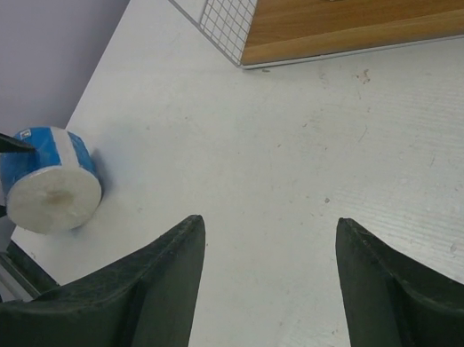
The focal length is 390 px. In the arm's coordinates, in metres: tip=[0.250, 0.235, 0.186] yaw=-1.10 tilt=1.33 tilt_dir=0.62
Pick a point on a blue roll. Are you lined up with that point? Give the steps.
Blue roll: pixel (49, 190)
Going straight down, the gripper lands at: (400, 283)
Gap right in the picture ≈ -0.396 m
Gap up in the picture ≈ 0.133 m
Picture right, in the arm's axes = (cos(yaw), sin(yaw)) = (cos(-1.10), sin(-1.10)) = (0.454, -0.891)
Picture up, in the arm's axes = (-sin(yaw), cos(yaw)) = (0.891, 0.454)
Move = gap right * picture right + gap up * picture up = -0.396 * (0.454, -0.891) + 0.133 * (0.891, 0.454) = (-0.061, 0.413) m
Target = tip + move = (0.250, 0.235) + (-0.061, 0.413) = (0.189, 0.648) m
Distance to move = sqrt((-0.061)^2 + 0.413^2) = 0.417 m
Lined up (within 0.02 m)? 0.417 >= 0.02, so no
